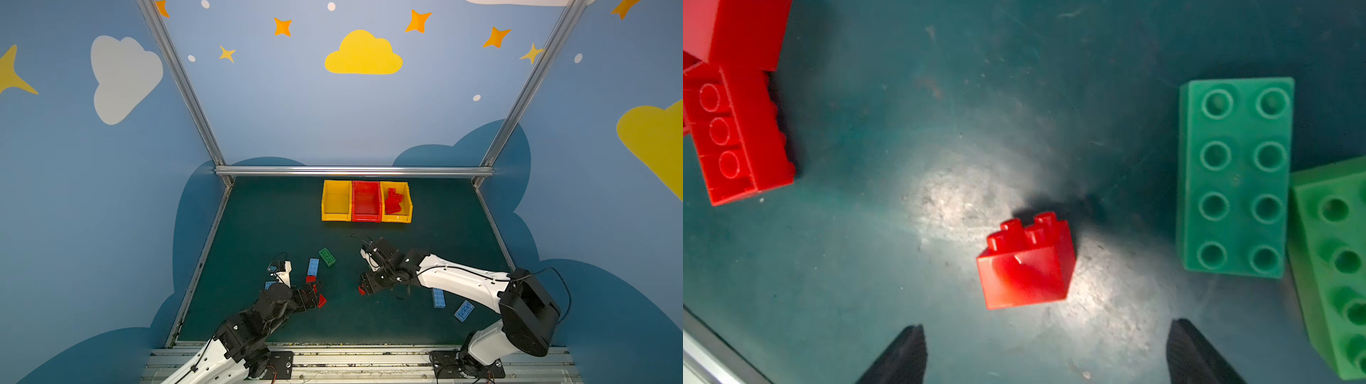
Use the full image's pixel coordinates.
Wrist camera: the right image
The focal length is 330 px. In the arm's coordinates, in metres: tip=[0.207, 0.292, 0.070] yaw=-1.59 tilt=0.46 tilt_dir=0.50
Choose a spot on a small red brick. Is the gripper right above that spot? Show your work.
Small red brick: pixel (1028, 266)
Spot straight below the gripper: (1048, 295)
Gap right in the picture ≈ -0.007 m
Gap up in the picture ≈ 0.010 m
Picture right, in the arm's axes = (cos(yaw), sin(yaw)) = (cos(-1.59), sin(-1.59)) = (-0.019, -1.000)
Picture up, in the arm's axes = (-sin(yaw), cos(yaw)) = (1.000, -0.019)
Move = gap right × picture right + gap up × picture up = -0.007 × (-0.019, -1.000) + 0.010 × (1.000, -0.019) = (0.010, 0.007) m
Goal = tip + move = (0.207, 0.292) + (0.010, 0.007) = (0.217, 0.299) m
Distance to move = √(0.010² + 0.007²) = 0.012 m
Lined up (within 0.02 m)? 0.012 < 0.02, so yes
